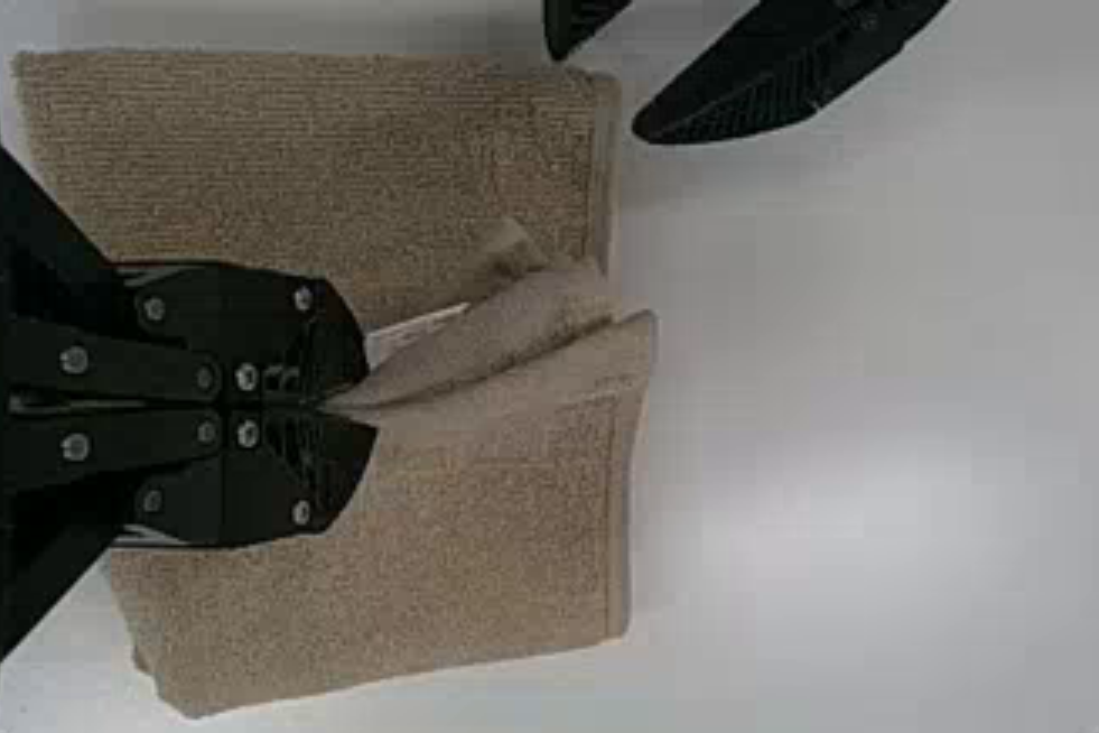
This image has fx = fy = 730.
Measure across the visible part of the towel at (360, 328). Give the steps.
Actual span ≈ 21.2 cm
Opposite edges: (311, 57), (422, 669)
Span in pixels = √((422 − 311)² + (669 − 57)²) = 622 px
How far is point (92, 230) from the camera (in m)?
0.21
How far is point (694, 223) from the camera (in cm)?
28.5
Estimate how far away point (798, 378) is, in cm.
32.2
